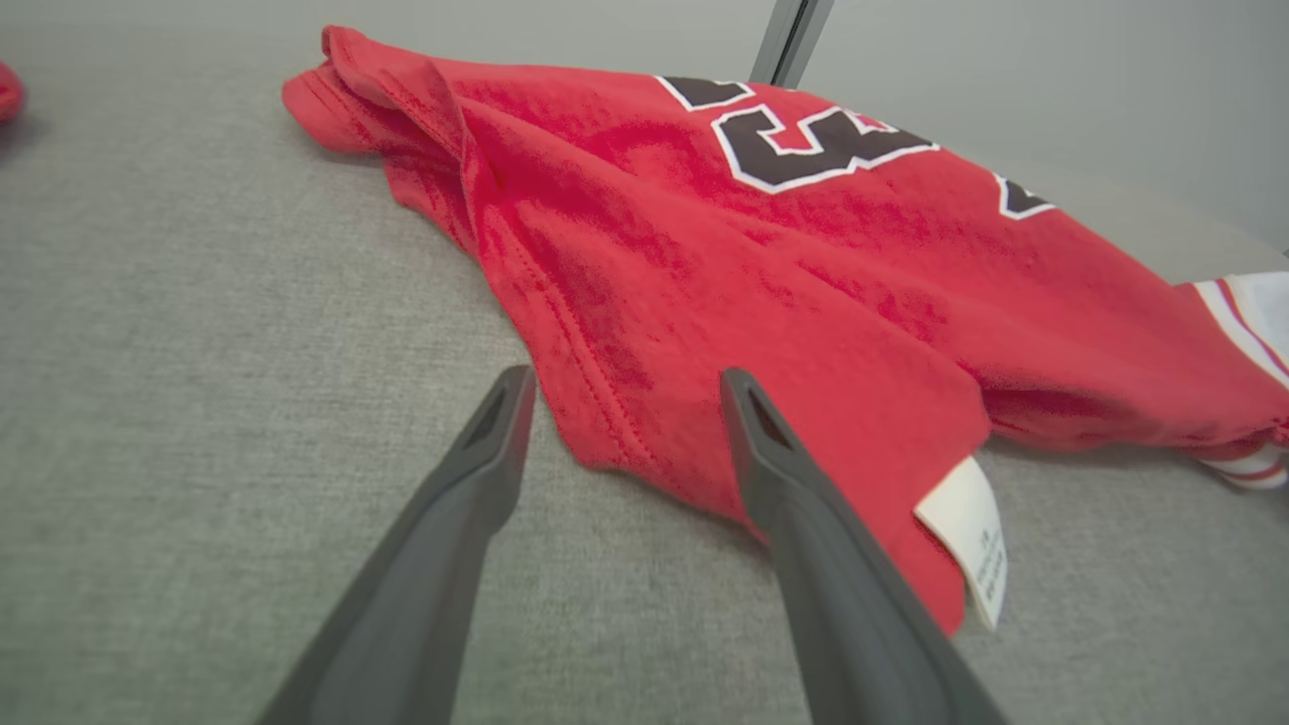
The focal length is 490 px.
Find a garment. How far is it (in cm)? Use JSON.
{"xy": [705, 225], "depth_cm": 14.5}
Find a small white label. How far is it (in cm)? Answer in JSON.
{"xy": [955, 510], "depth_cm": 11.8}
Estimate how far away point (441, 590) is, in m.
0.06
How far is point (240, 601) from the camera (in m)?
0.09
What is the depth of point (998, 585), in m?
0.12
